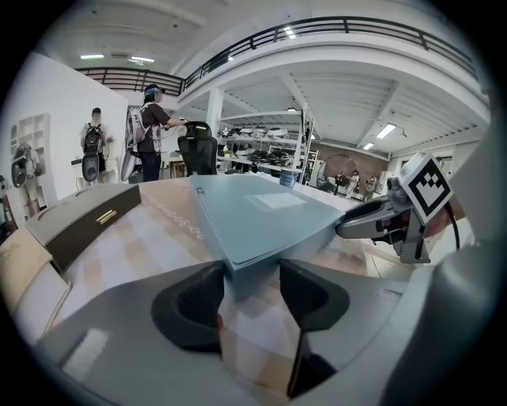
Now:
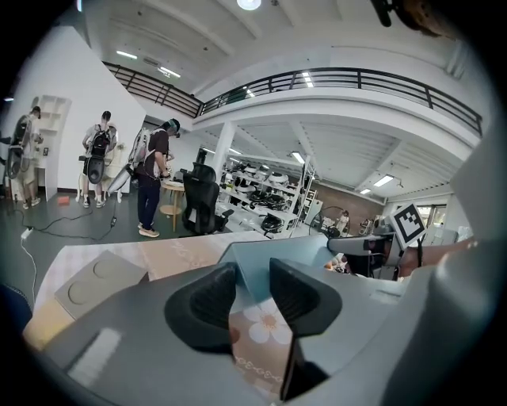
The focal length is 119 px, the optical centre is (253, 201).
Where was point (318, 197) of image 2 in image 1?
[320, 158]
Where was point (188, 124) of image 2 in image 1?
[173, 103]
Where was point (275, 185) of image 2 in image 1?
[275, 139]
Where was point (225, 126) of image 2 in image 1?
[212, 93]
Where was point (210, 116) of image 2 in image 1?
[194, 88]
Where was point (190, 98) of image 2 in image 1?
[169, 77]
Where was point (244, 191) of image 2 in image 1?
[243, 154]
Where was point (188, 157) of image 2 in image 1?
hidden
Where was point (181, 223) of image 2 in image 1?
hidden
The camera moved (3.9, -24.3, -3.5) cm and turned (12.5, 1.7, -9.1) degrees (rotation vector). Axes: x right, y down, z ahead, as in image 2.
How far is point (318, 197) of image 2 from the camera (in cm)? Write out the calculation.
Same point in image 1: (320, 158)
Lens distortion: too large to triangulate
Depth ≈ 596.3 cm
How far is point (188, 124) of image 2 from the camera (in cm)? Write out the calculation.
Same point in image 1: (173, 103)
Lens distortion: too large to triangulate
Depth ≈ 370.9 cm
